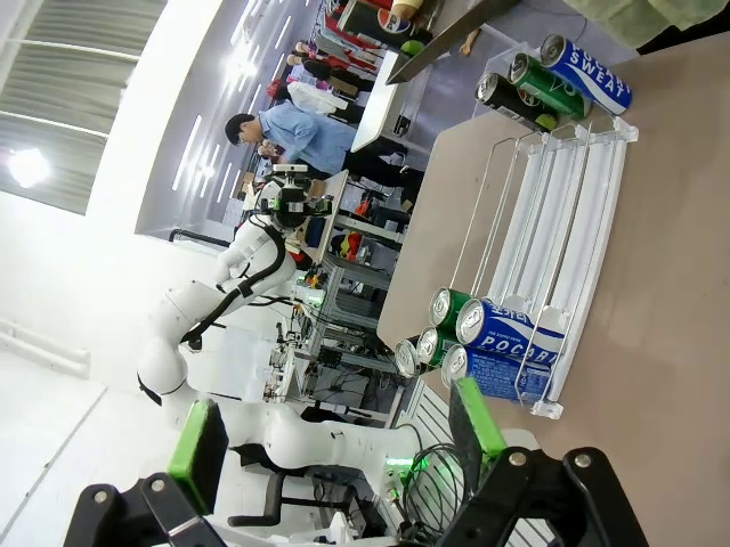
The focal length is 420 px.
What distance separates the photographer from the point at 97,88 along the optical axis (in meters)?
3.510

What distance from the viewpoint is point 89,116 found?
3551 mm

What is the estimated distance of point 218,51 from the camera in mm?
4003

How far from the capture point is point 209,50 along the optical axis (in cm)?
385.4

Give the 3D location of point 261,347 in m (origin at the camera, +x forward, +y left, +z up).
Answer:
(3.865, 0.914, -0.584)

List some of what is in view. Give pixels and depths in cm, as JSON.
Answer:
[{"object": "rack", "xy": [559, 239], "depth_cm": 63.6}]

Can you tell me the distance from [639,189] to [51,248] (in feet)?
15.860

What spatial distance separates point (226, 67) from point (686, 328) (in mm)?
5131

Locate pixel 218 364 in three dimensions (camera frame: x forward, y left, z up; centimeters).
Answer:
(383.7, 135.0, -76.0)

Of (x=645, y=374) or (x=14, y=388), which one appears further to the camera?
(x=14, y=388)

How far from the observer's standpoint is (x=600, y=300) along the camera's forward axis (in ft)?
1.762

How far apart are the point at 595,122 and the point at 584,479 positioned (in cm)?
71.3

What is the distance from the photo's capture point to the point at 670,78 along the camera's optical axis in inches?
17.22

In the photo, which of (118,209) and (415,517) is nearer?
(415,517)

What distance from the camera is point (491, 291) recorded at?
0.793 metres

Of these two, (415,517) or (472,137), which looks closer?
(415,517)

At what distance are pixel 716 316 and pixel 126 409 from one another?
4543 mm

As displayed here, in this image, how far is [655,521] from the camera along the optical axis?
30.0cm
